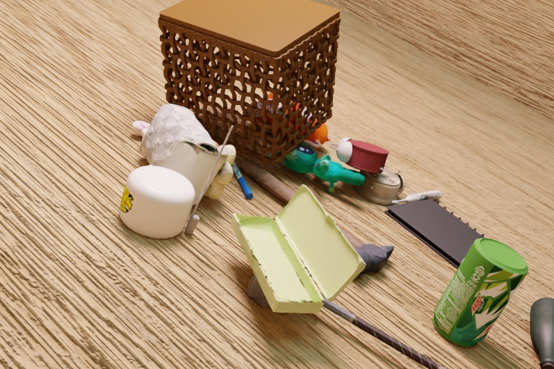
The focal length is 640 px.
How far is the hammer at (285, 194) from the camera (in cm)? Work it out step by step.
Edges: (235, 163), (390, 257)
Actual size across the view ≈ 30.3 cm
Size in pixels = √((390 − 235)² + (257 − 163)²) = 181 px
Depth = focal length × actual size ÷ size in pixels = 640 × 30.3 ÷ 181 = 107.1 cm
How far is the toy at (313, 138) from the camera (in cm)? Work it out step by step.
Edges: (266, 98), (328, 133)
Actual size across the view ≈ 14.9 cm
Size in pixels = √((328 − 266)² + (133 − 98)²) = 71 px
Depth = focal length × actual size ÷ size in pixels = 640 × 14.9 ÷ 71 = 134.3 cm
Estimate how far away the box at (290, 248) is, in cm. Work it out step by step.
Edges: (286, 204), (332, 301)
Actual size across the view ≈ 13.8 cm
Size in pixels = √((332 − 286)² + (301 − 204)²) = 107 px
Depth = focal length × actual size ÷ size in pixels = 640 × 13.8 ÷ 107 = 82.5 cm
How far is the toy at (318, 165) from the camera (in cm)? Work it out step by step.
Edges: (293, 149), (359, 186)
Actual size across the view ≈ 14.3 cm
Size in pixels = √((359 − 293)² + (186 − 149)²) = 76 px
Depth = focal length × actual size ÷ size in pixels = 640 × 14.3 ÷ 76 = 120.4 cm
